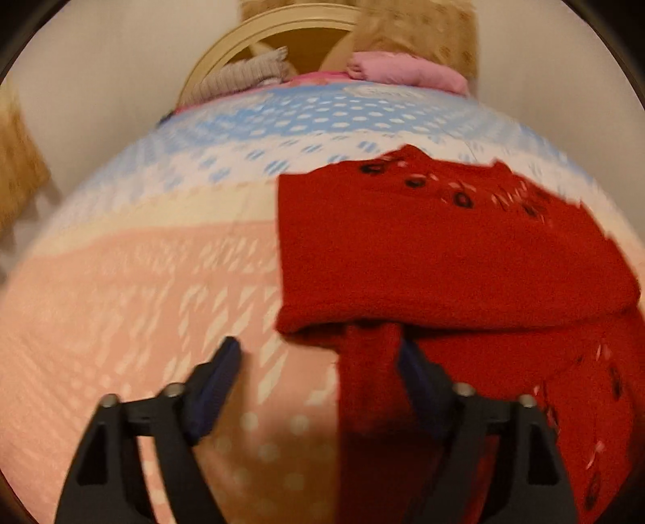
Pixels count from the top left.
Query: What distance separates pixel (485,308) from the camera (cm)? Digits only.
Result: 10.9
Query: Tell me how far into the scene the patterned tablecloth at (121,290) sits, measured from the camera. Answer in cm. Digits only.
Result: 17.8
Query: Which of pixel (275,225) or pixel (152,154) is the shorter distance from the camera?
Result: pixel (275,225)
Query: depth of pixel (375,205)
Answer in cm. Digits only.
Result: 18.4
Query: Where along the depth axis is pixel (284,116), counting from the camera (cm)? Digits only.
Result: 46.2
Query: What is the direct line distance between pixel (284,116) and the patterned tablecloth at (121,290) (cm)? Digits only.
Result: 47.6
